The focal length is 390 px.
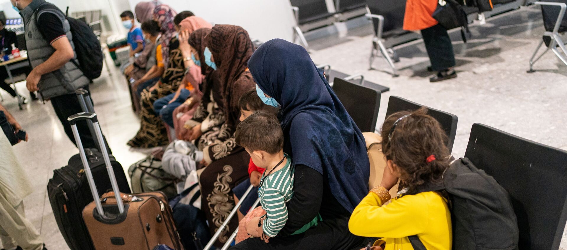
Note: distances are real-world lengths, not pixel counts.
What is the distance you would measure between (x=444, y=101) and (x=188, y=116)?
2.24 m

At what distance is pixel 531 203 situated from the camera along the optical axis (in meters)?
1.22

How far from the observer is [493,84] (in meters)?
3.59

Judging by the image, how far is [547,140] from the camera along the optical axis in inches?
100

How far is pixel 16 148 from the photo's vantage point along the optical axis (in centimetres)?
488

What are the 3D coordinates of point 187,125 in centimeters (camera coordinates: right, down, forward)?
(-78, 0, 321)

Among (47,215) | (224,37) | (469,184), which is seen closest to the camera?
(469,184)

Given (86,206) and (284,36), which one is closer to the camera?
(86,206)

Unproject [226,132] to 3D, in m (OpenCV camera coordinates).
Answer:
(-0.39, 0.05, 2.71)

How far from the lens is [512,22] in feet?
17.3

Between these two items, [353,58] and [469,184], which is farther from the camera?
[353,58]

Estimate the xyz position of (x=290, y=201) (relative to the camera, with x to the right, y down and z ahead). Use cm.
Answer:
(3, 28, 143)

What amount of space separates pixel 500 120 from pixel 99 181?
2788 millimetres

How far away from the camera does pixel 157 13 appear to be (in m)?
4.50

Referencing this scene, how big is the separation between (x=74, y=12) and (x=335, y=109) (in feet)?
19.5

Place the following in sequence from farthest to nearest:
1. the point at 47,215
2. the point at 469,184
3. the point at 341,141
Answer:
the point at 47,215 > the point at 341,141 > the point at 469,184

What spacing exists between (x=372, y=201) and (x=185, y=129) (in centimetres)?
225

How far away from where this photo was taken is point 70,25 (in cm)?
282

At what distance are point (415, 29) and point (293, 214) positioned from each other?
308 centimetres

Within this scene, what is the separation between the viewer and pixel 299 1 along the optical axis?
6.17 metres

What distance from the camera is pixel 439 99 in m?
3.55

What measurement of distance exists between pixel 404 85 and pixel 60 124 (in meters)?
4.53

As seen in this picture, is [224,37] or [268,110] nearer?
[268,110]
